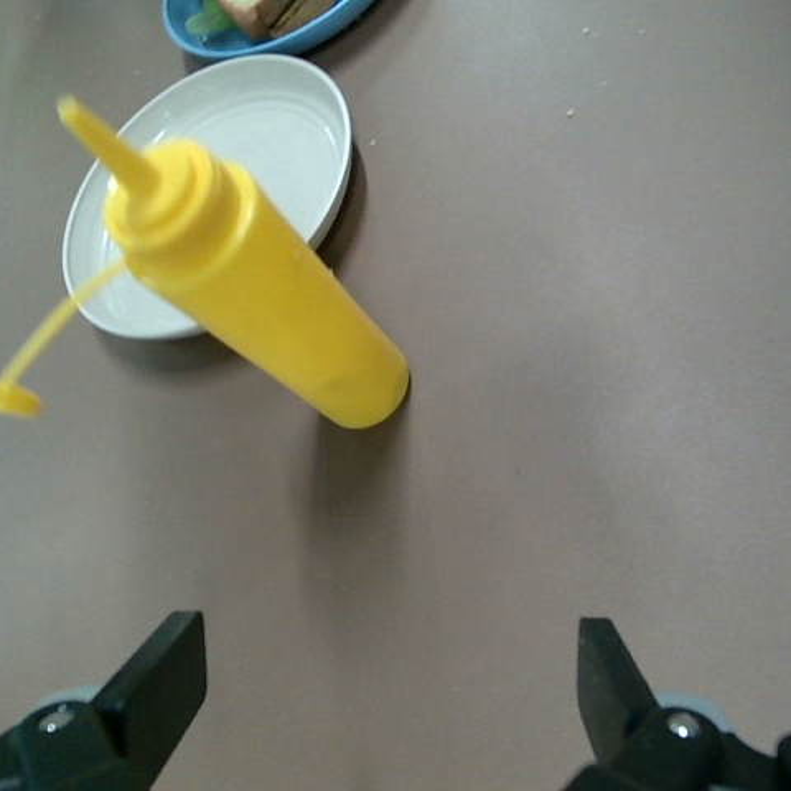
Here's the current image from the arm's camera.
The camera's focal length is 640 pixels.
how far to the blue plate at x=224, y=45 from the fingertips
[centimetres]
Answer:
42.4
Which way should you move, and how far in each direction, so you point directly at the bottle? [centimetres] Count right and down as positive.
Answer:
[-5.5, -10.2]
Along the line the hand is pointing, how far ahead of the fingertips does the bottle lie? [centimetres]
Answer:
2.6
